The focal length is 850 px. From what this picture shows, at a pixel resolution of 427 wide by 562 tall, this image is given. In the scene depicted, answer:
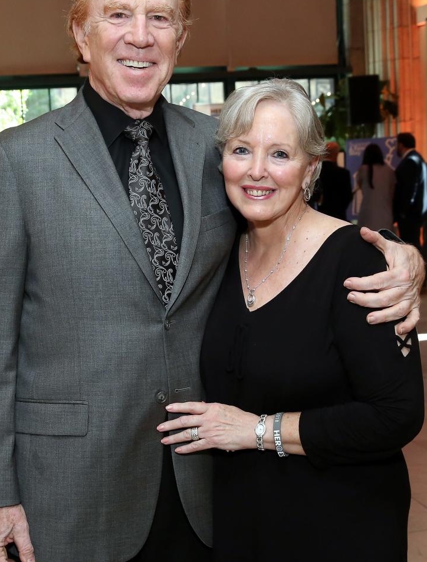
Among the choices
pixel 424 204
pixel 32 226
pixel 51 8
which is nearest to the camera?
pixel 32 226

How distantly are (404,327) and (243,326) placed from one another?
0.35m

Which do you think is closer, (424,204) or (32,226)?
(32,226)

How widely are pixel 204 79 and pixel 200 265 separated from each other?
1221cm

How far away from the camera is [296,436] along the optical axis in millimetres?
1790

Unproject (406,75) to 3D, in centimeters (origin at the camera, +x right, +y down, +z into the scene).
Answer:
(295, -313, 1307)

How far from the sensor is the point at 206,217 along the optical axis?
1.90 metres

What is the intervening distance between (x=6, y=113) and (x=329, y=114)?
505cm

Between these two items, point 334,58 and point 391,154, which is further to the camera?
point 334,58

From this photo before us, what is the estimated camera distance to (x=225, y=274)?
2.03 meters

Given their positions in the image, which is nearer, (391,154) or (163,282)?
(163,282)

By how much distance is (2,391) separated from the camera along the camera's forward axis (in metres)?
1.71

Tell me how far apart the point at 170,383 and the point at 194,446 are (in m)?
0.15

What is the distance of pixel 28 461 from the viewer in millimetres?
1753

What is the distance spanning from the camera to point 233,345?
1.86m

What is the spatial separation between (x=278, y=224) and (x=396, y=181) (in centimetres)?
853

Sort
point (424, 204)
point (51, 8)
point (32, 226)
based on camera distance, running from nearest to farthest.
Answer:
point (32, 226), point (424, 204), point (51, 8)

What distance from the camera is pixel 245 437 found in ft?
5.98

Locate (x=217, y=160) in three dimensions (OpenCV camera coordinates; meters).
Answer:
(0.01, -0.29, 2.02)

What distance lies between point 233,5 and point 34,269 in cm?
1235

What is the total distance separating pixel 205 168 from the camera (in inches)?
78.2

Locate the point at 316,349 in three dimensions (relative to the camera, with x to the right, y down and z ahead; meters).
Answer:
(0.22, 0.14, 1.78)

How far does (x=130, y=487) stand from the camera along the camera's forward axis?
5.86ft
